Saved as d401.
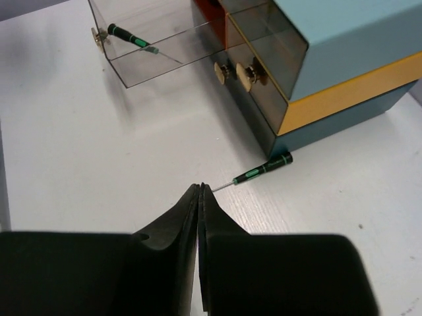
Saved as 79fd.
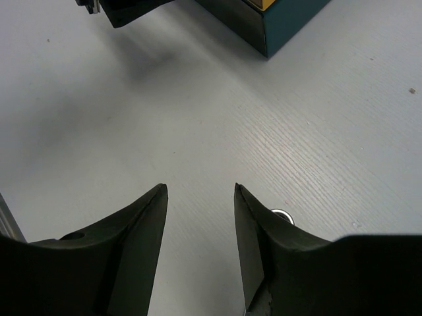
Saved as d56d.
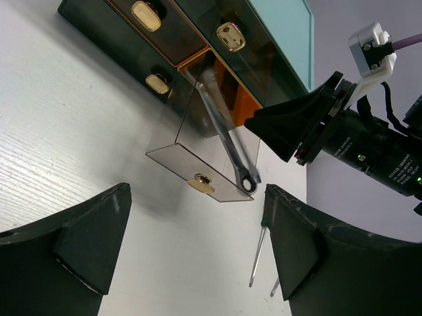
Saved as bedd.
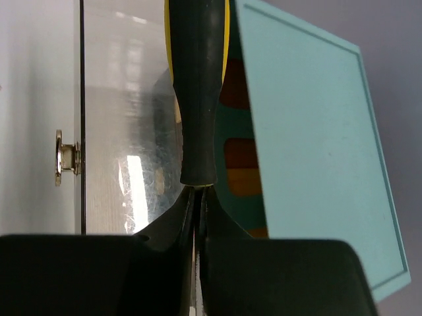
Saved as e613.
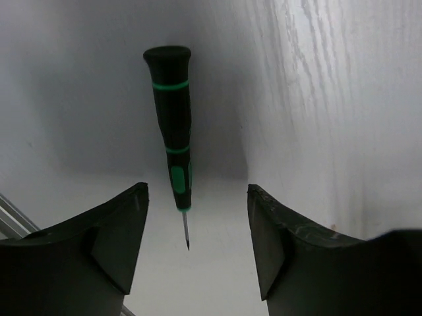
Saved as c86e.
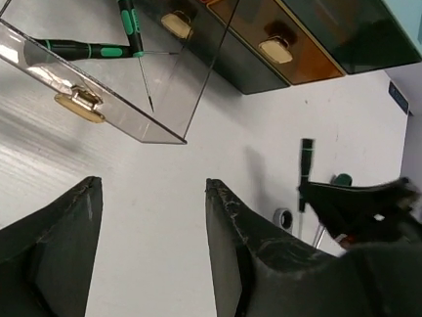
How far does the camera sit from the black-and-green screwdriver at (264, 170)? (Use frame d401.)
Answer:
400mm.
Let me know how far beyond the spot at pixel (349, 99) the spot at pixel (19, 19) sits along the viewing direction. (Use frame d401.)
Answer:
261mm.
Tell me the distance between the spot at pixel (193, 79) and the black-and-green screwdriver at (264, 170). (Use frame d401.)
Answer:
225mm.
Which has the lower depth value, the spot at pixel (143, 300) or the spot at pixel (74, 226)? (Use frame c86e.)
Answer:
The spot at pixel (74, 226).
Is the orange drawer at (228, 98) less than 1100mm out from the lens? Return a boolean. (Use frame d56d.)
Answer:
True
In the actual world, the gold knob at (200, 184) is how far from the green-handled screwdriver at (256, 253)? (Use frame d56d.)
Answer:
347mm.
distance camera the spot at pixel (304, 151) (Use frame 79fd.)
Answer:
292mm.
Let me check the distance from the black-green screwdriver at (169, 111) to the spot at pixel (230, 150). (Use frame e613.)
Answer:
44mm.
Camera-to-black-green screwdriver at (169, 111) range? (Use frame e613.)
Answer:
119mm.
